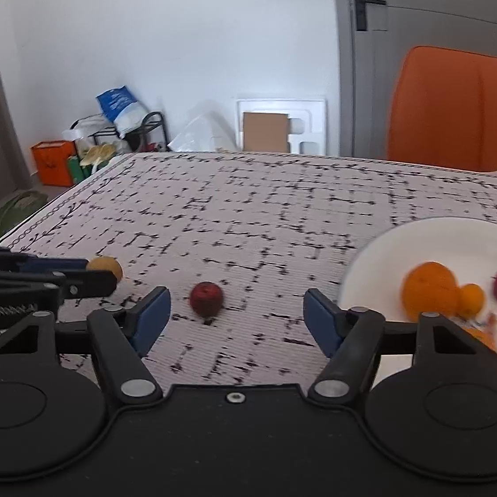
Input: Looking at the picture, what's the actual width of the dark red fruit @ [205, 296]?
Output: 2.4 cm
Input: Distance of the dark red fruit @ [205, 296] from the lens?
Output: 22.5 cm
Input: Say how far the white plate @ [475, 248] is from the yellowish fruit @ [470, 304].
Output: 6.3 cm
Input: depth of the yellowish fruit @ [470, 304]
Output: 17.3 cm
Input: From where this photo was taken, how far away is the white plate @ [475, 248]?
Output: 21.4 cm
